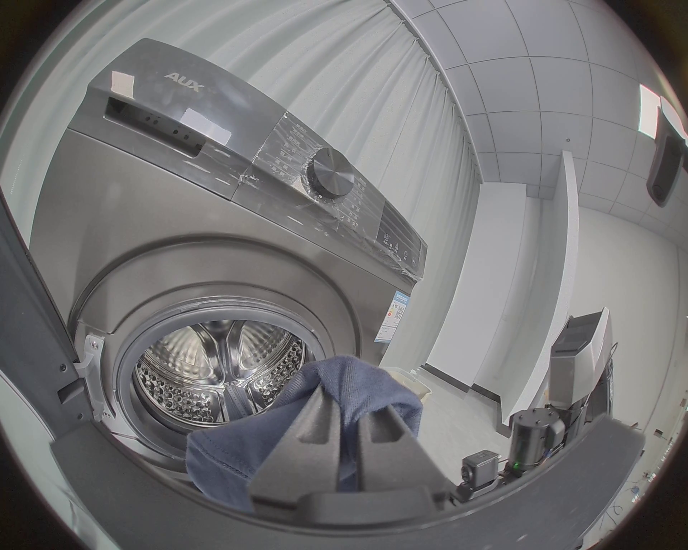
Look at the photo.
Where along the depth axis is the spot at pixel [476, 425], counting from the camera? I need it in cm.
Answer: 106.0 centimeters
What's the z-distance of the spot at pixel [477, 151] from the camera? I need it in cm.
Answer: 196.0 centimeters
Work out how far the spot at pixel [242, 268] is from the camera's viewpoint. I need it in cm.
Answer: 18.5 centimeters
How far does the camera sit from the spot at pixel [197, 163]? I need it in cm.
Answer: 12.2 centimeters
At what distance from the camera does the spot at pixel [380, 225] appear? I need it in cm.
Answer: 27.8 centimeters
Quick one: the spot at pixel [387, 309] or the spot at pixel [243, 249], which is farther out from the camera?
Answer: The spot at pixel [387, 309]
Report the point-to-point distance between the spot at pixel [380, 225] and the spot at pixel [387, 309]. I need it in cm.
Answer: 16.2 centimeters
